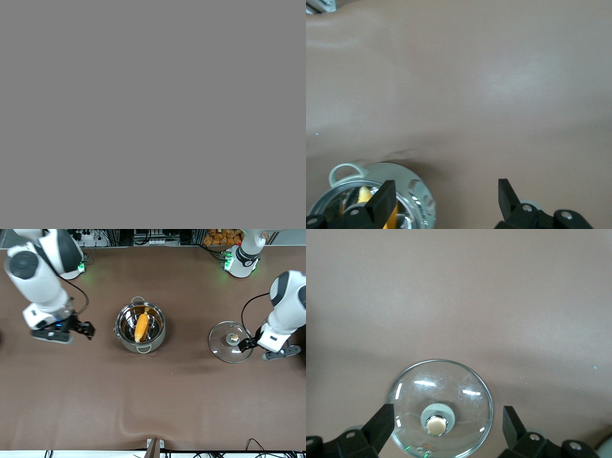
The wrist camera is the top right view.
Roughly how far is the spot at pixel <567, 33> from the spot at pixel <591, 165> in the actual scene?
They're about 358 millimeters apart.

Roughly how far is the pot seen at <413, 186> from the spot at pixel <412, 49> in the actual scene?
They're about 341 millimeters apart.

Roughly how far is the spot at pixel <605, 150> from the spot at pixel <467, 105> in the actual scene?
They're about 390 millimeters apart.

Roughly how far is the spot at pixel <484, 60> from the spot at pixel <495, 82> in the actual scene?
They're about 65 millimeters apart.

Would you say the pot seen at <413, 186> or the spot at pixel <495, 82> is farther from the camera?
The spot at pixel <495, 82> is farther.

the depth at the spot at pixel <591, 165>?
I'd say 494 millimeters.

